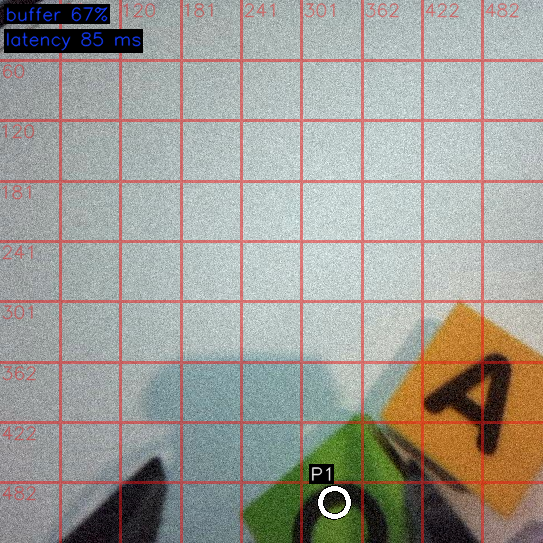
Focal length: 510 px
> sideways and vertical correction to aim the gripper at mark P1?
right 0.9 cm, then down 6.9 cm
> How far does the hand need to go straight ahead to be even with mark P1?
4.7 cm
